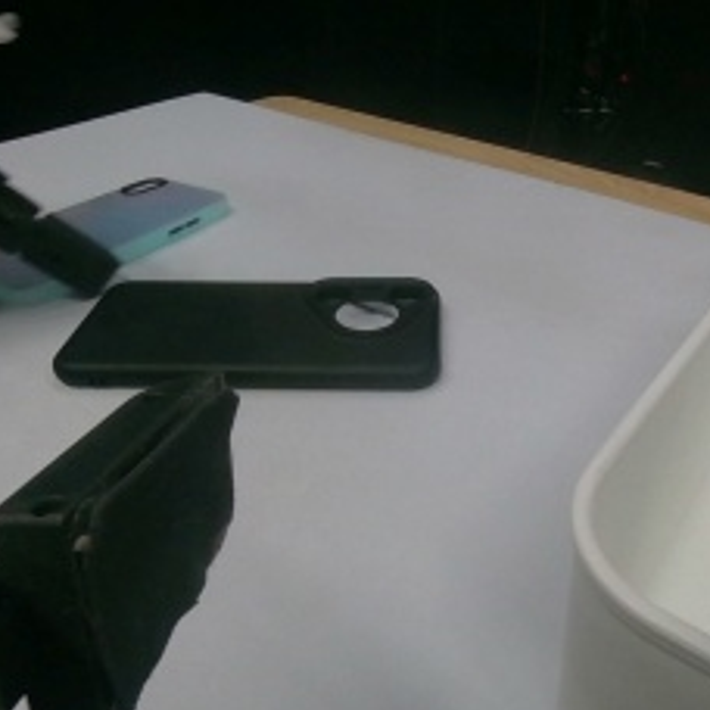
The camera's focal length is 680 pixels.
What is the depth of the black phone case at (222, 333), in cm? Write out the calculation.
Physical size ≈ 16.0 cm
Edge pixels: (76, 333), (437, 333)
Size in the image = 437 - 76 = 361 px
Distance = focal length * physical size / size in the image = 680 * 16.0 / 361 = 30.1 cm
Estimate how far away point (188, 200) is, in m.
0.421
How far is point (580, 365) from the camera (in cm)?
29.9
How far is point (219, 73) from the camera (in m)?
1.392
